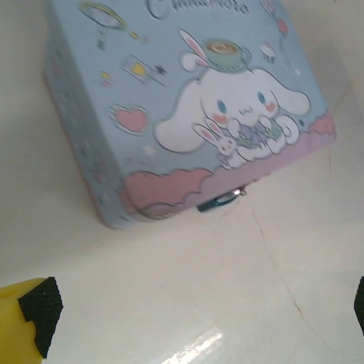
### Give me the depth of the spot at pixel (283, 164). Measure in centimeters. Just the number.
18.5

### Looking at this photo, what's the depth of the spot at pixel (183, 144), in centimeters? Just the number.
15.4

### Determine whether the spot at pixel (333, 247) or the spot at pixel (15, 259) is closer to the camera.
spot at pixel (15, 259)

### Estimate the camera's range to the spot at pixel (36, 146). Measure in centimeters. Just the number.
19.2

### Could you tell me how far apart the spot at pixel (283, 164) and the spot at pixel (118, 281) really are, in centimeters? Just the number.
13.0

